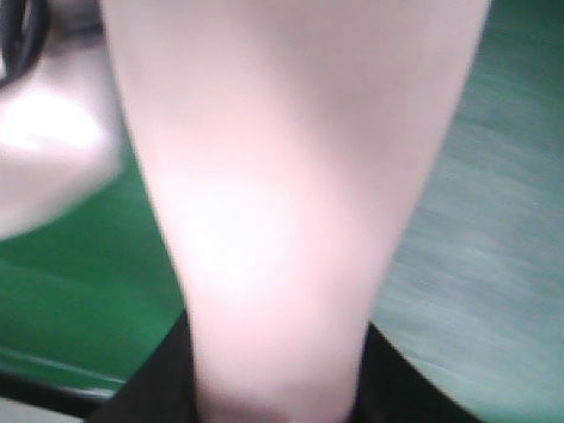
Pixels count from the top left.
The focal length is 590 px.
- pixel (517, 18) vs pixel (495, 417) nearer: Pixel (517, 18).
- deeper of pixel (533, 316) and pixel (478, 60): Pixel (533, 316).
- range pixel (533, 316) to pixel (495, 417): 4.8 centimetres.
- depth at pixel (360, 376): 8.8 centimetres.
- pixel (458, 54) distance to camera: 7.8 centimetres.
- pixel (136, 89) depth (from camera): 7.5 centimetres.
